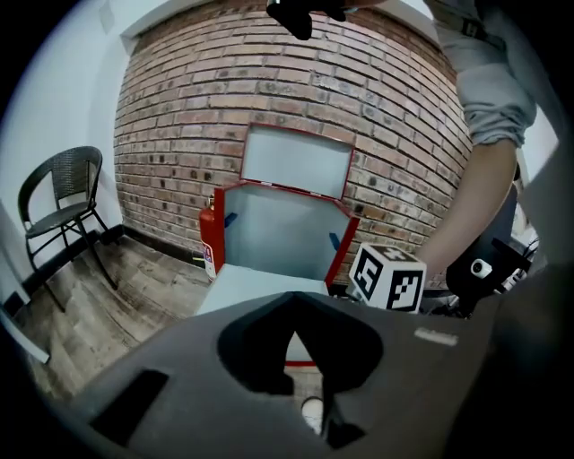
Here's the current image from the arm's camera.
Based on this photo, what's the distance between the surface at x=373, y=261 and the open box at x=278, y=233? Report lengths in centimetres. Leave out the unit.
38.7
depth check: the surface at x=373, y=261 beyond the surface at x=308, y=220?
no
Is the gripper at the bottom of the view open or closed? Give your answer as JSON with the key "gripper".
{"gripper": "open"}
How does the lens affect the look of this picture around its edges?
The wide-angle lens bends straight lines and leaves the corners dark.
How far is the open box at x=278, y=233 from where the picture was taken? Report lengths in centimetres. Leave out the unit.
50.8
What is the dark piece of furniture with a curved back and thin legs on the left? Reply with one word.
Chair
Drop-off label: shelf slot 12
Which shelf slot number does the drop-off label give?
The label gives shelf slot 12.
